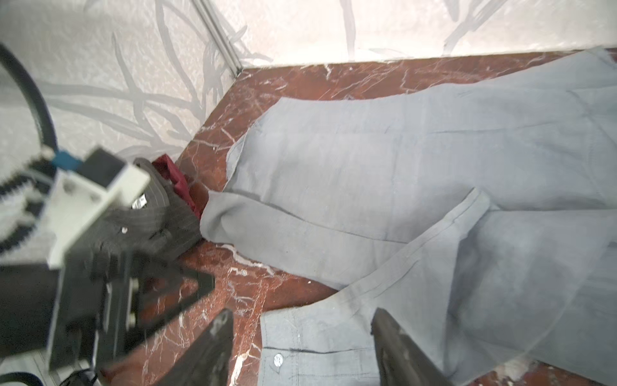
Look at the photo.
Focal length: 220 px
<question>Find the distance between pixel (x=485, y=69) and the camera. Answer in centimetres. Number only.</question>
<answer>38.0</answer>
<question>Find the distance between pixel (x=169, y=87) and the camera. Answer in centimetres. Number only.</question>
<answer>57.9</answer>
<question>Find the distance between pixel (x=321, y=154) and the camera. Answer in centimetres. Number only.</question>
<answer>40.1</answer>
<question>Find the distance between pixel (x=352, y=213) and the camera. Answer in centimetres. Number only.</question>
<answer>32.6</answer>
<question>Find the distance between pixel (x=550, y=115) and the camera. Answer in centimetres. Number only.</question>
<answer>29.8</answer>
<question>Find the distance between pixel (x=107, y=57) and the camera. Answer in centimetres. Number only.</question>
<answer>46.4</answer>
<question>Checking: how far is pixel (x=222, y=105) from my camera right now? Answer in centimetres. Number only.</question>
<answer>60.9</answer>
